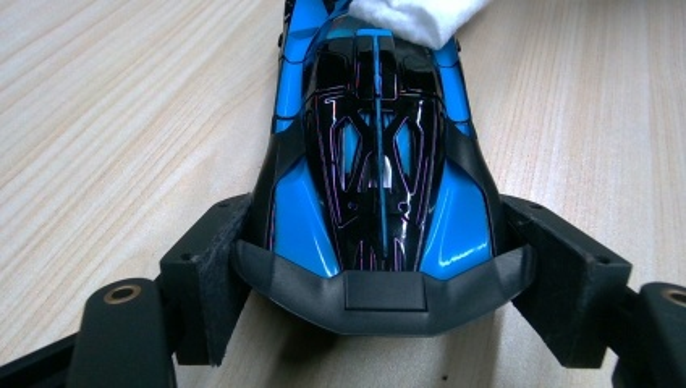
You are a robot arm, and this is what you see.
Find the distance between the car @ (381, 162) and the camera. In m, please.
Maybe 0.083 meters.
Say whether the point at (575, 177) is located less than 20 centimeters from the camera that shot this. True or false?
true
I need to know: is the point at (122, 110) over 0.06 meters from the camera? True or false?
true
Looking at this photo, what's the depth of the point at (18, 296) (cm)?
About 10.5 centimeters.
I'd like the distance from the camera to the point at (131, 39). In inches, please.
It's roughly 6.5 inches from the lens.
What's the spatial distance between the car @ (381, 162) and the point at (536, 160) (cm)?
8.0 centimeters
